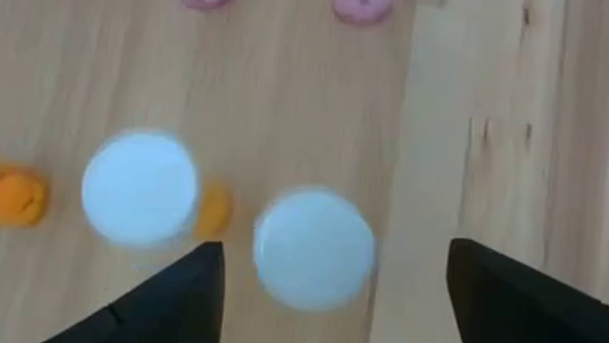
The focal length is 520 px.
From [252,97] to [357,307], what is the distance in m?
0.079

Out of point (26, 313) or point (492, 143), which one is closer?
point (26, 313)

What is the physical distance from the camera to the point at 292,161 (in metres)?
0.176

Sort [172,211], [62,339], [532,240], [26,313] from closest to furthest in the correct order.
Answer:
1. [62,339]
2. [172,211]
3. [26,313]
4. [532,240]

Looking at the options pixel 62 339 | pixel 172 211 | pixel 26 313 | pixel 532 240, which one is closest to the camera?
pixel 62 339

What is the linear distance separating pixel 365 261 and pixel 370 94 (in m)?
0.089

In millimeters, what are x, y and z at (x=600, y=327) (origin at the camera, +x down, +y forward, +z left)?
(20, 68, -39)

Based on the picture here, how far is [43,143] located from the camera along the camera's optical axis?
17.7cm

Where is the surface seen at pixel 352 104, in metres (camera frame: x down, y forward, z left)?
(-0.023, 0.178, -0.017)

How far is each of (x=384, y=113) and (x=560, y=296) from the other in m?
0.108

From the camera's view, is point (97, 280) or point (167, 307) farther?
point (97, 280)

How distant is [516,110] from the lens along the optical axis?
0.327 m

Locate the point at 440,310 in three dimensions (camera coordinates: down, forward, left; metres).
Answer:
(0.083, 0.311, -0.081)

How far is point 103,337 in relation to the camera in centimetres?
6.4

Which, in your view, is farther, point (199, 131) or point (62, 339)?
point (199, 131)

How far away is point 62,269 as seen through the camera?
170 mm

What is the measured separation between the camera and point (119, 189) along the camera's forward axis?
0.113 meters

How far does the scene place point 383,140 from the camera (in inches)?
6.95

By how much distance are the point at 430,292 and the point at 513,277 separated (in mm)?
237

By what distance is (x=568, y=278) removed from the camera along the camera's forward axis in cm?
31.3

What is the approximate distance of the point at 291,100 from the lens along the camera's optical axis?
0.179 meters

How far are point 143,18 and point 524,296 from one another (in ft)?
0.517

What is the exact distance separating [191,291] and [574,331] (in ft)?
0.179
